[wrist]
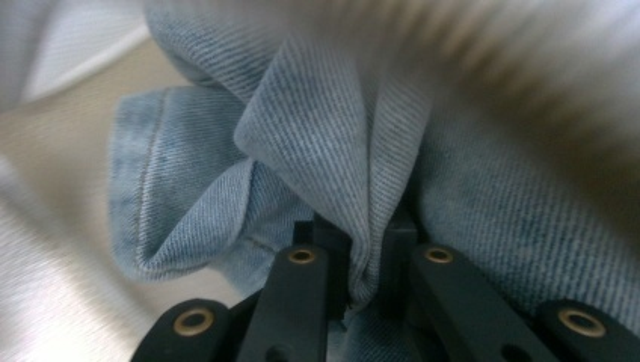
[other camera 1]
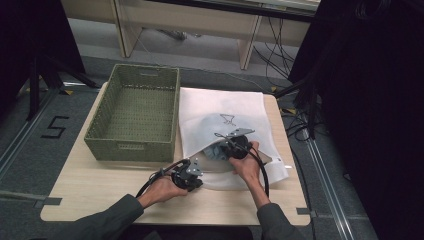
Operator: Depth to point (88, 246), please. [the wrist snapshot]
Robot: 14.9 cm
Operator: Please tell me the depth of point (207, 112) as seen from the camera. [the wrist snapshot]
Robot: 11.5 cm
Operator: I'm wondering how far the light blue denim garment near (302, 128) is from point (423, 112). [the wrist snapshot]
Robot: 2.8 cm
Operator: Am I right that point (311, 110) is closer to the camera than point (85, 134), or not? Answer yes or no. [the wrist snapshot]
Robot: yes
